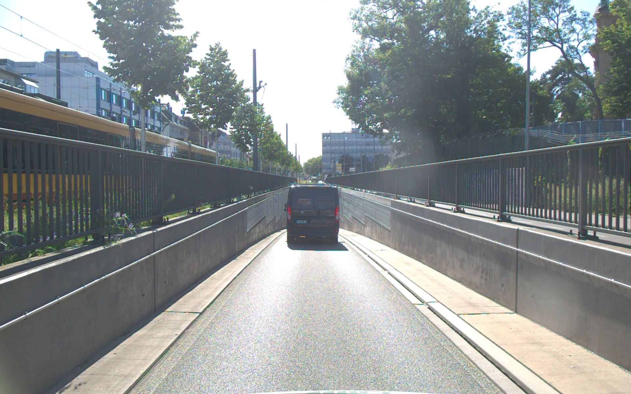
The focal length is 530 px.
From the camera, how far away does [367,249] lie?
57.0 ft

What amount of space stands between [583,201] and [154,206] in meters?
5.64

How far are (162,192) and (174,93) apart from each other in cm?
441

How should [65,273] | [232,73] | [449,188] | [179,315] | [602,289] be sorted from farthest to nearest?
[232,73] > [449,188] > [179,315] > [602,289] > [65,273]

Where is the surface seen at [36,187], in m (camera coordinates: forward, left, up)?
(4.36, 2.33, 0.05)

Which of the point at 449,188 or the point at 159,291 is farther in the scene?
the point at 449,188

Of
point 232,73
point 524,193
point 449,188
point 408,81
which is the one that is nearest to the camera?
point 524,193

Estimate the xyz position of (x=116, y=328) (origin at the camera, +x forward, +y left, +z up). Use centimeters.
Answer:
(553, 213, -133)

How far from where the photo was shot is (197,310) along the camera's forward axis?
7.10 meters

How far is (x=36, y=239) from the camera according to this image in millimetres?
4379

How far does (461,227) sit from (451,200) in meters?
1.66

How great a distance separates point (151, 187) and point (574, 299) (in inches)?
220

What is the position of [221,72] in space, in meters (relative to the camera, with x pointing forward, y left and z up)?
(21.36, 3.98, 4.67)

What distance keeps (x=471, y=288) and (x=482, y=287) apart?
1.46ft

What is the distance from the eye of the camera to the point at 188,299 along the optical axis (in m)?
7.83

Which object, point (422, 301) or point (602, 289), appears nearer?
point (602, 289)

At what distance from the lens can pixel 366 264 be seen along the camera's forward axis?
13.2m

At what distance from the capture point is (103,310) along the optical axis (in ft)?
16.9

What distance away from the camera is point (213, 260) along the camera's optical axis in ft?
36.7

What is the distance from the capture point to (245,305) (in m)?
7.76

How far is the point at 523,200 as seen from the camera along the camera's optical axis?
7.64 metres

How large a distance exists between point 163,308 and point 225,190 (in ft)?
24.8

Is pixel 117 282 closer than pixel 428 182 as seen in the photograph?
Yes
